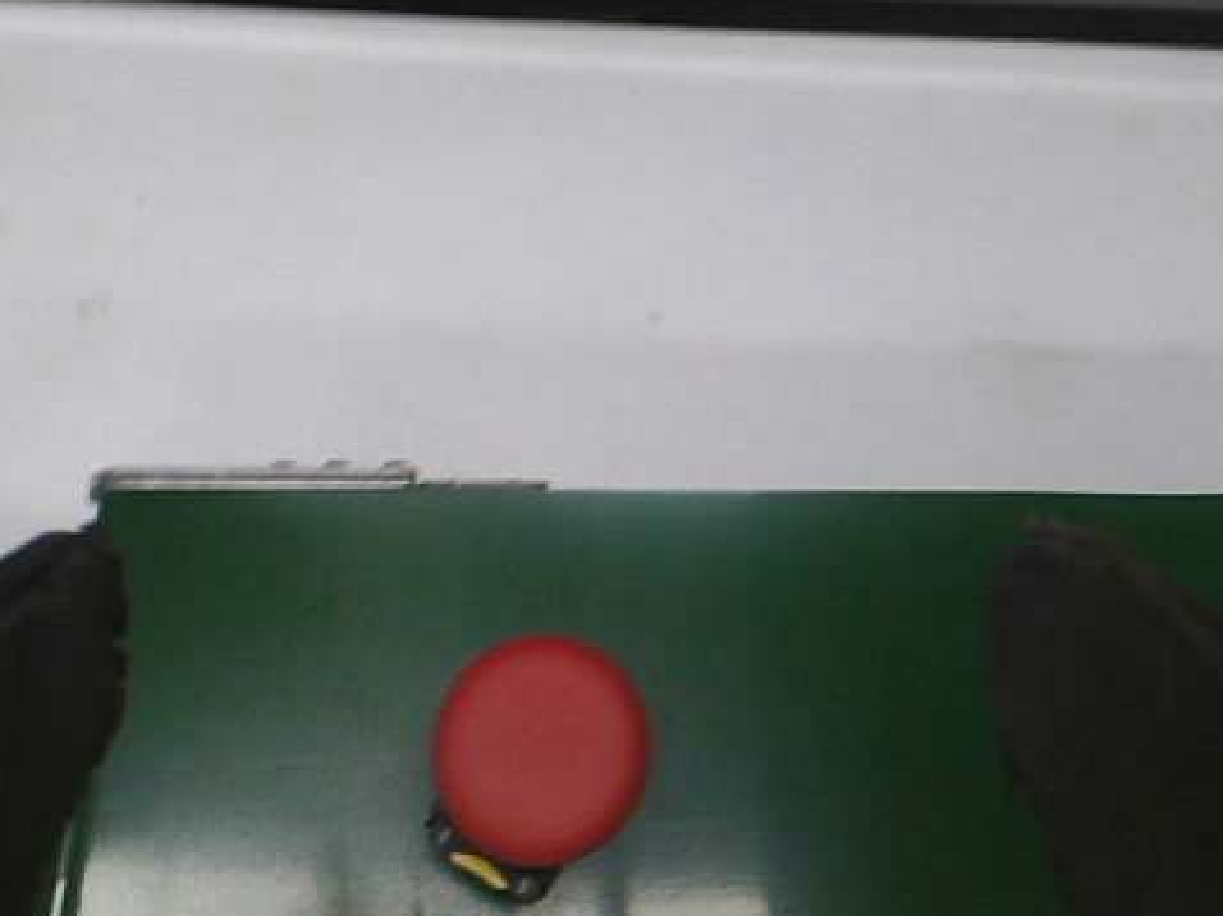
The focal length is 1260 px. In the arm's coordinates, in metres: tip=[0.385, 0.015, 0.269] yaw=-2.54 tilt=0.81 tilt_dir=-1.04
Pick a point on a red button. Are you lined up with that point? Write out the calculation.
Red button: at (543, 750)
Spot straight below the gripper: (479, 815)
Offset right in the image ≈ 0.011 m
Offset up in the image ≈ 0.012 m
Image right, in the arm's axes = (cos(yaw), sin(yaw)) = (cos(-2.54), sin(-2.54)) = (-0.824, -0.566)
Image up, in the arm's axes = (-sin(yaw), cos(yaw)) = (0.566, -0.824)
Move = offset right × image right + offset up × image up = 0.011 × (-0.824, -0.566) + 0.012 × (0.566, -0.824) = (-0.002, -0.016) m
New position = tip + move = (0.385, 0.015) + (-0.002, -0.016) = (0.383, -0.001) m
Distance to move = √((-0.002)² + (-0.016)²) = 0.016 m
Lined up (within 0.02 m)? 0.016 < 0.02, so yes
